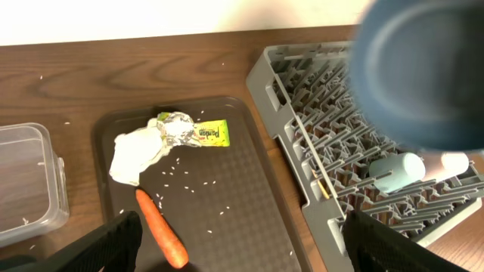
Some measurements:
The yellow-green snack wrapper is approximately 6.8cm in width.
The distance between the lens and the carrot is 36.3cm.
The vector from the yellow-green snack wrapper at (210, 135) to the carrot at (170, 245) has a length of 20.7cm.
